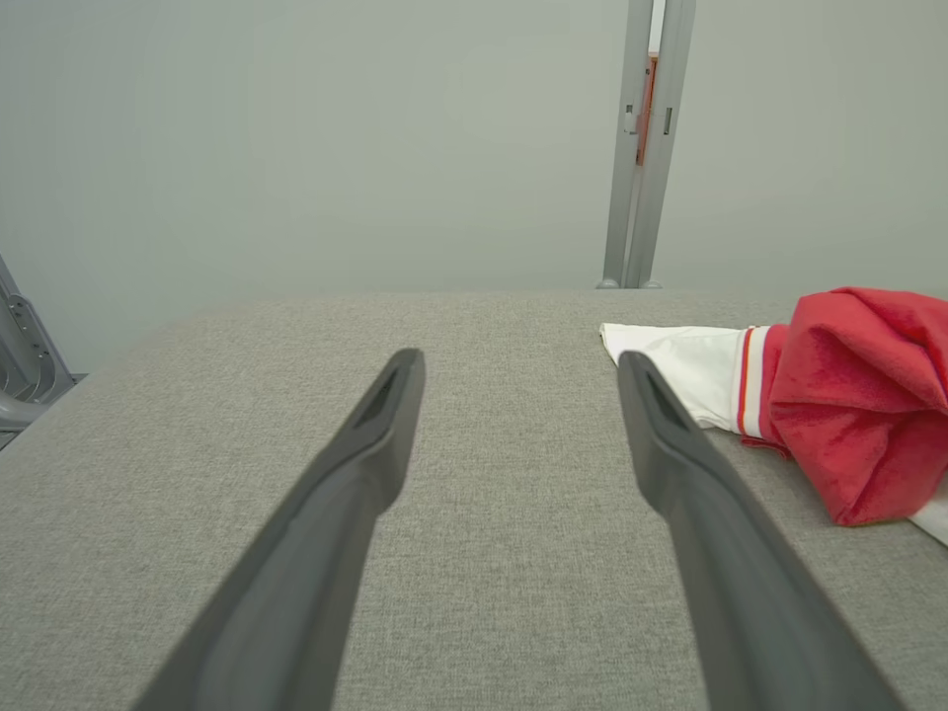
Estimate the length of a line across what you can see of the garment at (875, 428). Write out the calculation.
True span ≈ 11.4 cm
Edge pixels: (839, 523), (926, 298)
Apparent span = √((926 − 839)² + (523 − 298)²) = 241 px
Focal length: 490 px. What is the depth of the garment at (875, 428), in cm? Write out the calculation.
Distance from the camera = focal length × true span ÷ apparent span = 490 × 11.4 ÷ 241 = 23.2 cm
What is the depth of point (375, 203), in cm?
72.8
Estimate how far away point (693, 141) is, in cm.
68.1
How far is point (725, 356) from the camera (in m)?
0.306
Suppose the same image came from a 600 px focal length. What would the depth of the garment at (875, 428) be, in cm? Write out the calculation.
Distance from the camera = focal length × true span ÷ apparent span = 600 × 11.4 ÷ 241 = 28.4 cm
